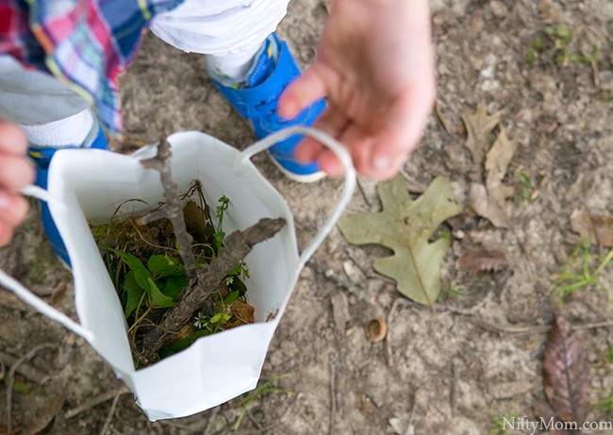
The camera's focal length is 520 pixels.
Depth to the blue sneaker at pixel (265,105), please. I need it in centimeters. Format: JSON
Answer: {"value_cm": 57.7}
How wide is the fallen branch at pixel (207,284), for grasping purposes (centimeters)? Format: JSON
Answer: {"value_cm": 1.7}
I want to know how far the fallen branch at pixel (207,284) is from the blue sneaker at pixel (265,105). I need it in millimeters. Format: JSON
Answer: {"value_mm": 291}
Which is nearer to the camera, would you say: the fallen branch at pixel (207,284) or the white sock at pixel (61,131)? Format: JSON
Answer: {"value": "fallen branch"}
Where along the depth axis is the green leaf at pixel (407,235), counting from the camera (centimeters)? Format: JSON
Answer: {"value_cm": 60.9}
